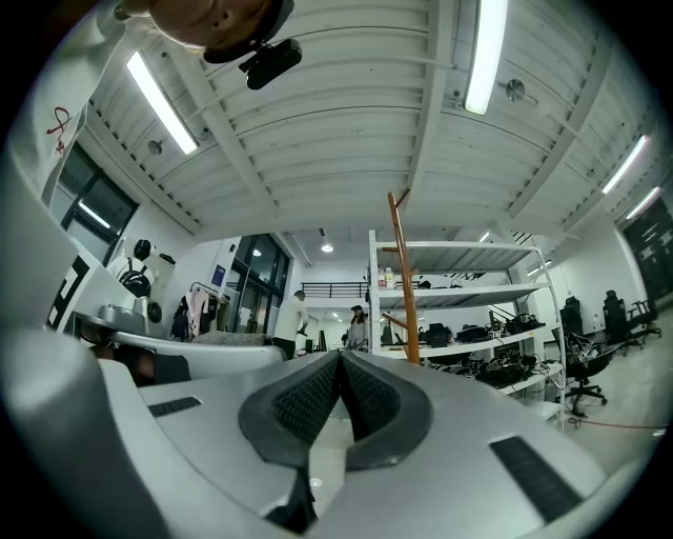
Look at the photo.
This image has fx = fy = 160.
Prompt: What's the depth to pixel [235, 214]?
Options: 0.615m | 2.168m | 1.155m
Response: 2.168m

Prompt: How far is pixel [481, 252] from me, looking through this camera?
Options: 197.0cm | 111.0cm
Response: 111.0cm

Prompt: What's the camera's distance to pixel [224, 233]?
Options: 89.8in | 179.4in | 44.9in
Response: 89.8in

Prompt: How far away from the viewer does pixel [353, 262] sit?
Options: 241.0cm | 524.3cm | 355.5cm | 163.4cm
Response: 524.3cm

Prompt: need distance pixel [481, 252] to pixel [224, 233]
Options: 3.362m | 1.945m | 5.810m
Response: 3.362m

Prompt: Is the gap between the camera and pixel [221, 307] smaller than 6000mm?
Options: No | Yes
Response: Yes

